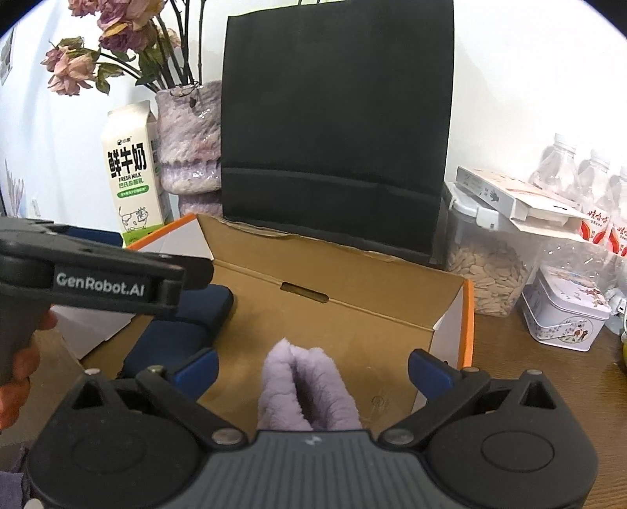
Tell me if the spot at 530,300 is farther away than the spot at 121,218. Answer in JSON.
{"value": false}
Depth reading at the spot at 218,244 (inches)? Answer in JSON.
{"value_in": 13.8}
Which one is more in the foreground, the spot at 296,268 or the spot at 486,356? Answer in JSON.
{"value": "spot at 486,356"}
